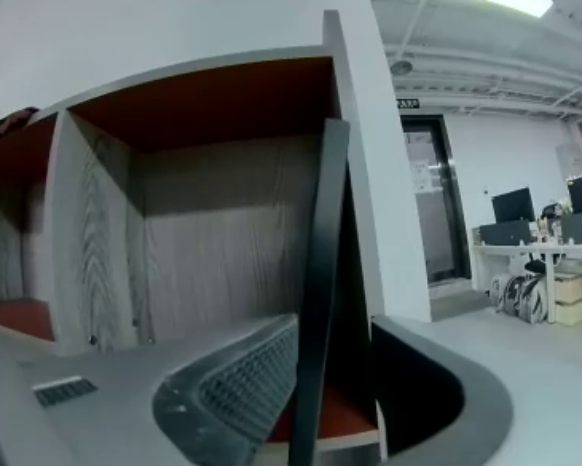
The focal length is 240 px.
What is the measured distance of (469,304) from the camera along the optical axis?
2.50m

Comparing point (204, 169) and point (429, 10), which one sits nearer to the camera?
point (204, 169)

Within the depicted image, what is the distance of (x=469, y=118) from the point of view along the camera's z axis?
2.82 metres

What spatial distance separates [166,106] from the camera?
19.6 cm

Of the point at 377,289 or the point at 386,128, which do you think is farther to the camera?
the point at 386,128

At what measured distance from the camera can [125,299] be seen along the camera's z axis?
25.4 cm

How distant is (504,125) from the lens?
8.892 ft

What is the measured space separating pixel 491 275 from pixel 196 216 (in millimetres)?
3623

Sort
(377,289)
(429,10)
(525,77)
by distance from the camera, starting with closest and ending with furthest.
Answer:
(377,289) < (429,10) < (525,77)

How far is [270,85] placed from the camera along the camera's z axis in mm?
181

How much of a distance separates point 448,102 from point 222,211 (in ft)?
11.71

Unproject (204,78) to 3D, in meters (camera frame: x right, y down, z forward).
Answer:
(-0.072, -0.119, 0.166)

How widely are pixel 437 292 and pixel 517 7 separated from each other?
10.191 feet

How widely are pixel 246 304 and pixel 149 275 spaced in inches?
5.19

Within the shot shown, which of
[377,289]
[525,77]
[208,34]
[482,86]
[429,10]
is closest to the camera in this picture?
[377,289]

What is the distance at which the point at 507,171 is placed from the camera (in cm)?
272.1

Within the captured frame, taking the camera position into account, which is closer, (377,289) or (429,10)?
(377,289)

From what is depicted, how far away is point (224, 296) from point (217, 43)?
13.86 inches

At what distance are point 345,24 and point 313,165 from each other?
240mm

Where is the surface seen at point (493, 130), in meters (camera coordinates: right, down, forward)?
(3.145, -1.554, 2.750)

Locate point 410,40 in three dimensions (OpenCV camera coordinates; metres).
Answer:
(1.101, -1.831, 1.685)

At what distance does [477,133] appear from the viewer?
2803mm

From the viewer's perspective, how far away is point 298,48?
149mm
